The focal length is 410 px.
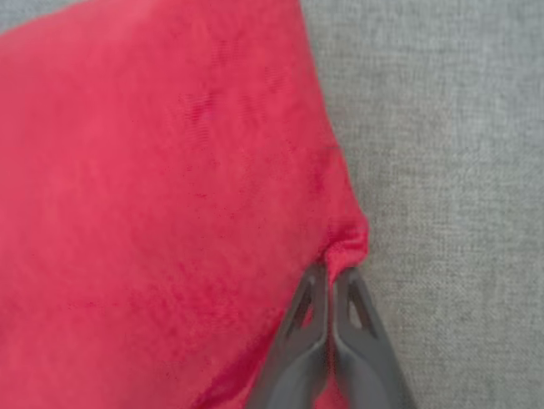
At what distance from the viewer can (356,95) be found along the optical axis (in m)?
0.111

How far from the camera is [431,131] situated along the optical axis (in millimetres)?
106

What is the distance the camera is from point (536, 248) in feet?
0.324

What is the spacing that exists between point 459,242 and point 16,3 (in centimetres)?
14.5

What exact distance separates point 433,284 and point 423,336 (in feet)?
0.047

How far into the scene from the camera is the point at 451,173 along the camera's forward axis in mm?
104

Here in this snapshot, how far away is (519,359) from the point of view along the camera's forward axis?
0.098 m

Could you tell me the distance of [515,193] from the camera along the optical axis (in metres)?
0.101

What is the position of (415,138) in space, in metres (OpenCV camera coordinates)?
(0.038, -0.018, 0.107)

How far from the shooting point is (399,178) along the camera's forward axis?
107mm

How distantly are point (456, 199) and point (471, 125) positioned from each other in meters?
0.020

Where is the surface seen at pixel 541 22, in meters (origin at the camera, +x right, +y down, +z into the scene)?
(0.073, -0.050, 0.104)

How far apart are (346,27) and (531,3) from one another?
52 millimetres

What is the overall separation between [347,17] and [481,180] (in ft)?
0.189

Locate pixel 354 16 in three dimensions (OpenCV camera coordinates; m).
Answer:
(0.023, -0.051, 0.114)

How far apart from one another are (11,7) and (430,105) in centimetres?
12.5

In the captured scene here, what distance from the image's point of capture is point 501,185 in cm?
10.2

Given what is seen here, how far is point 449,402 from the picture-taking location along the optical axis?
10.1 centimetres
